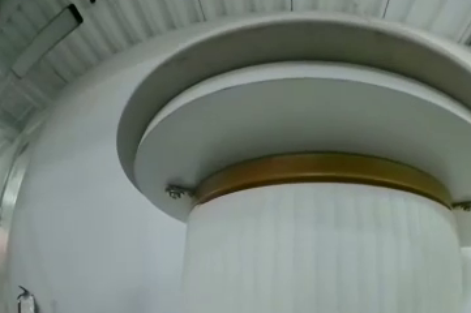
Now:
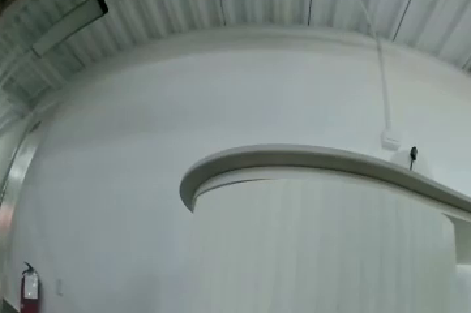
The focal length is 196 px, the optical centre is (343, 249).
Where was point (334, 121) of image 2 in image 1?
hidden
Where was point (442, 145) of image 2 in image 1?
hidden
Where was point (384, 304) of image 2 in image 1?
moved
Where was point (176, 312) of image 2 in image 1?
out of view
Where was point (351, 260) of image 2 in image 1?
moved
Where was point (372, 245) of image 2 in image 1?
moved
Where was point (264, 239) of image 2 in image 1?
moved
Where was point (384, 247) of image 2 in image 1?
moved
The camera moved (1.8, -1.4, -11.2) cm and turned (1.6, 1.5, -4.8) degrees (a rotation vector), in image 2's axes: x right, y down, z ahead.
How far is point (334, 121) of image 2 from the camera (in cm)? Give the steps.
Same point in image 1: hidden, so can't triangulate
Depth ≈ 89.9 cm
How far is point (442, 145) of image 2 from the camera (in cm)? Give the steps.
Same point in image 1: hidden, so can't triangulate
Depth ≈ 100.1 cm
